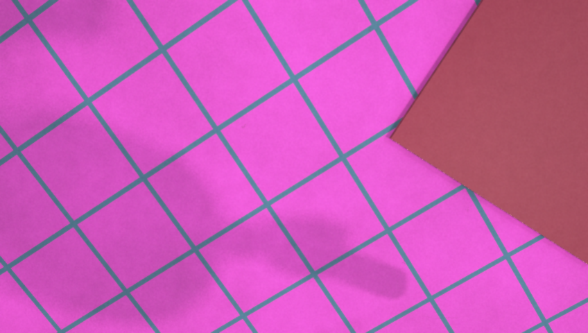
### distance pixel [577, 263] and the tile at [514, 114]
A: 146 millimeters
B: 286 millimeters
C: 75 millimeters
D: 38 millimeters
C

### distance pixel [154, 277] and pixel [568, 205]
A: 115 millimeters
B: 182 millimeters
B

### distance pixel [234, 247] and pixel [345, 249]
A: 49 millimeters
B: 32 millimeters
A

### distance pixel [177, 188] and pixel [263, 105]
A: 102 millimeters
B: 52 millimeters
B

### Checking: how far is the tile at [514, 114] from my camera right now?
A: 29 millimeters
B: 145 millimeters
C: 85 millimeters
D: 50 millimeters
B

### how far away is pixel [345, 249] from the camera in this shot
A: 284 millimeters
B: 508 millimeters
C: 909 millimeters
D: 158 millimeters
D

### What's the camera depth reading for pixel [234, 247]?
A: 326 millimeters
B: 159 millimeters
B

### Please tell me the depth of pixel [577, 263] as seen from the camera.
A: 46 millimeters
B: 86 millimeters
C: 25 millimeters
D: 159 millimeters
D

